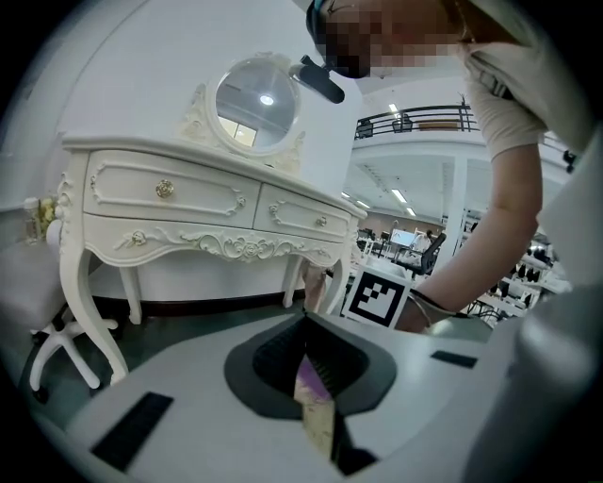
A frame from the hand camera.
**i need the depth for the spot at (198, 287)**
It's roughly 67.2 centimeters from the lens.

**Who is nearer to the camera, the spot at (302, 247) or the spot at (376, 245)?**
The spot at (302, 247), by the look of it.

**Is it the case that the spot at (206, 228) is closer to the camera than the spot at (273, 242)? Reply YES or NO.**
YES

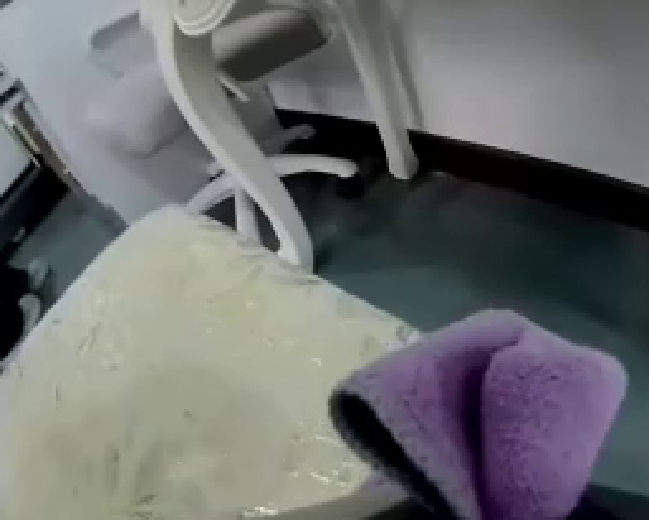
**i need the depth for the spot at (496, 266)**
It's roughly 68.7 centimeters from the lens.

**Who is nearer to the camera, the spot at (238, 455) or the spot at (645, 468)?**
The spot at (238, 455), by the look of it.

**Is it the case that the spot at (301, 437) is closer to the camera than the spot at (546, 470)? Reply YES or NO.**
NO

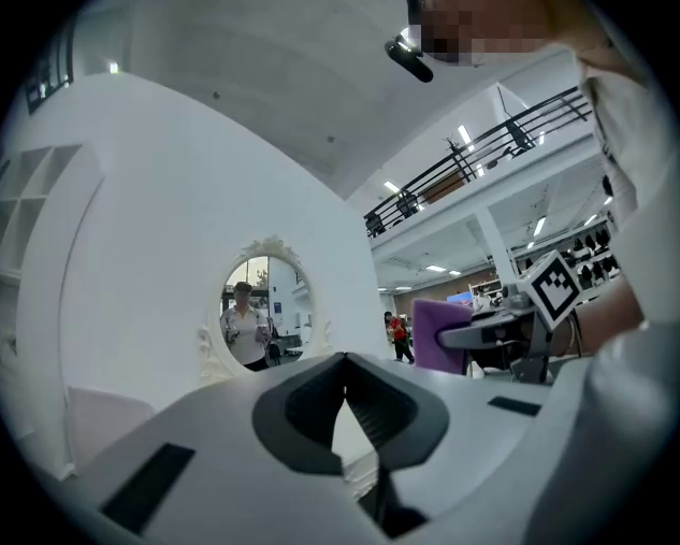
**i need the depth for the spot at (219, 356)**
It's roughly 50.6 centimeters from the lens.

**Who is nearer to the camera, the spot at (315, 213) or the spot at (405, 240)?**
The spot at (315, 213), by the look of it.

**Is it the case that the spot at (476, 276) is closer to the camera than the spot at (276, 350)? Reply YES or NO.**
NO

